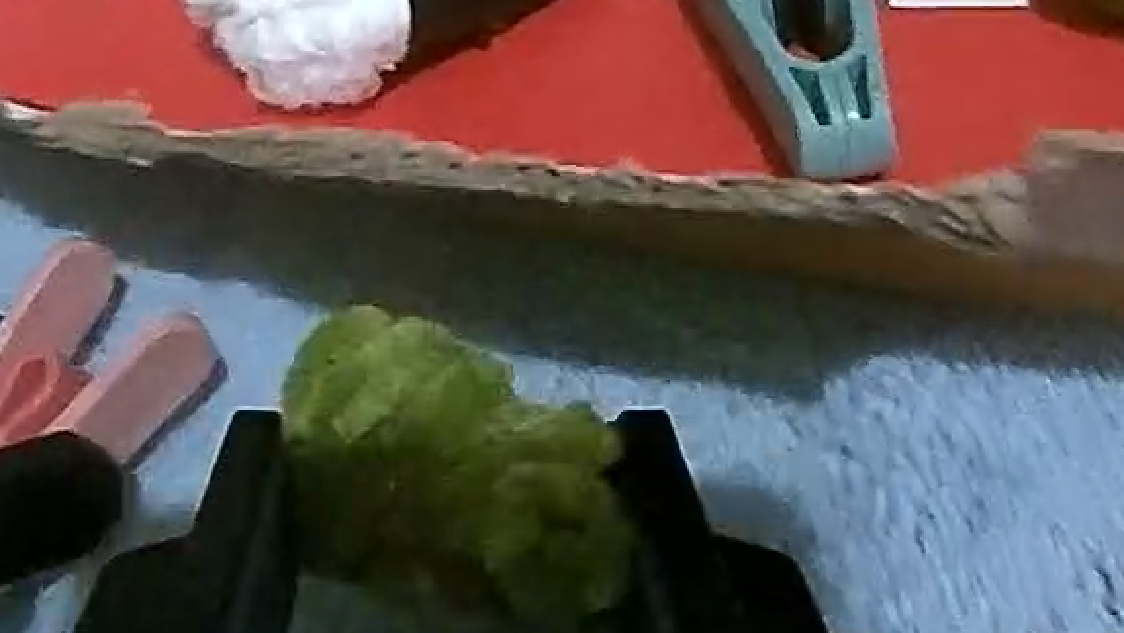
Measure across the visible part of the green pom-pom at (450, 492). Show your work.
Real span ≈ 2.4 cm
Opposite edges: (414, 602), (495, 360)
Apparent span = √((495 − 414)² + (602 − 360)²) = 255 px
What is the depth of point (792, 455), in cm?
12.9
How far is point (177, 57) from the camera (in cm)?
19.9
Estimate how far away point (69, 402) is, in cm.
14.9
